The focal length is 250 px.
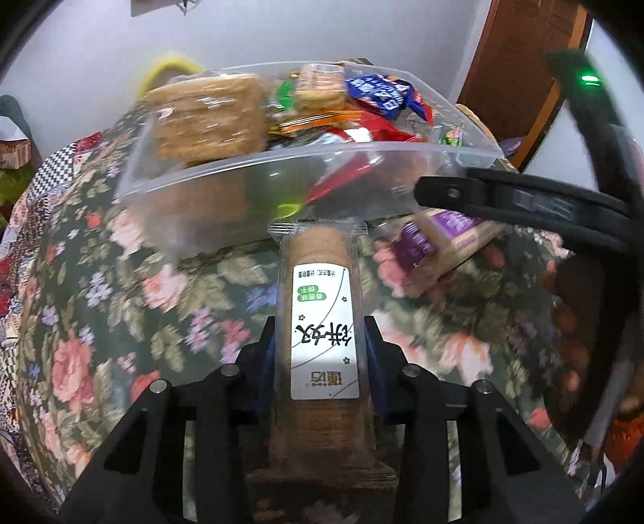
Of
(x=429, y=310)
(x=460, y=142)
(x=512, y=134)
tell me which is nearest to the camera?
(x=429, y=310)

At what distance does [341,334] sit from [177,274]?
11.5cm

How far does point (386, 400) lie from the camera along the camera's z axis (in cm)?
6.5

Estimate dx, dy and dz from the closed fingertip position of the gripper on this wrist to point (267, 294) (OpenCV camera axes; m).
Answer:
(-0.031, -0.016, 0.006)

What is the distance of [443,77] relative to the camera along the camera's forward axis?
1431 millimetres

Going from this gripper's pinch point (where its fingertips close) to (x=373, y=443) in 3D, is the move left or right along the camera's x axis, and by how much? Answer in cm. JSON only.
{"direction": "right", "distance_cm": 1.9}

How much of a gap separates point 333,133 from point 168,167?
0.10 m

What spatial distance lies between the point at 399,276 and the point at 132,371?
17.4 cm

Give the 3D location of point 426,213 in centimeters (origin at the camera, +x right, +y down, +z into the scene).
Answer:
(5.8, -2.6, 12.8)

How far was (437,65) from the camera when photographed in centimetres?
131.6

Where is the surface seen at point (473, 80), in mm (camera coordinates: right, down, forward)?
(1218, -1457, 1324)

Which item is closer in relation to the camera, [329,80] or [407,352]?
[407,352]

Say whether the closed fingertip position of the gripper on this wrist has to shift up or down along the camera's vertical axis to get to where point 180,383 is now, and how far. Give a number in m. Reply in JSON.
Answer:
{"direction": "down", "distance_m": 0.031}

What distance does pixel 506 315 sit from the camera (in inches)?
5.27

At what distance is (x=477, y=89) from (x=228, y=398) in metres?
2.29

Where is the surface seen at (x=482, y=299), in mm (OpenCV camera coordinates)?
(106, 26, 139)

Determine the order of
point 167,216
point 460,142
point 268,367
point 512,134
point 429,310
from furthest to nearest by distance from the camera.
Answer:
point 512,134, point 460,142, point 429,310, point 167,216, point 268,367

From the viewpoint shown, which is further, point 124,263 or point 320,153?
point 124,263

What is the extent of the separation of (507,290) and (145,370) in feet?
0.81

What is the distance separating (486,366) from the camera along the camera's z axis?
113 millimetres

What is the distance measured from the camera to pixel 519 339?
0.12m

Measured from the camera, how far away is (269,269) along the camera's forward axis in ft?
0.48

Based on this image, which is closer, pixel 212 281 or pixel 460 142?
pixel 212 281

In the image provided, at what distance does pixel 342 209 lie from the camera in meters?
0.15

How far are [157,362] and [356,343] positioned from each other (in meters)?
0.11

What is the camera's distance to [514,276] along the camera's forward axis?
15.4 centimetres

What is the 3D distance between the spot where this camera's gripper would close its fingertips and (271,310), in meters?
0.03
